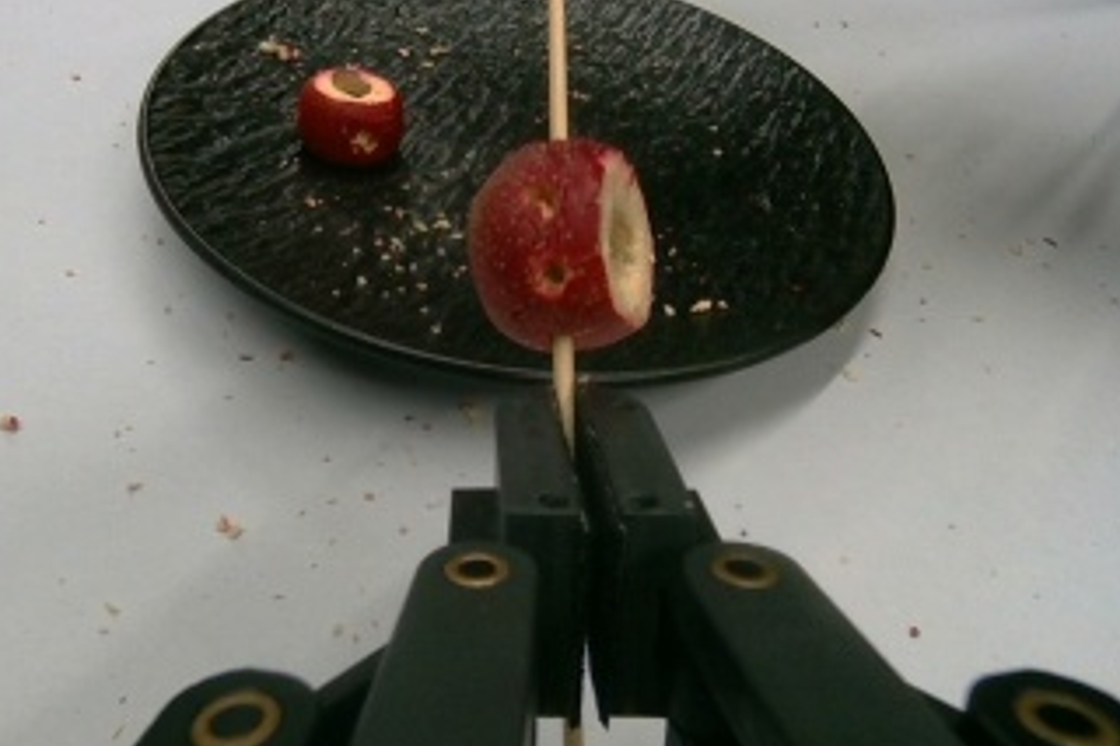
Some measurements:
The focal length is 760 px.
The breadth of the red cored fruit at pixel (561, 225) is about 2.2 cm.
In this photo, of the red cored fruit at pixel (561, 225) and the round black slate plate at pixel (341, 239), the more distant one is the round black slate plate.
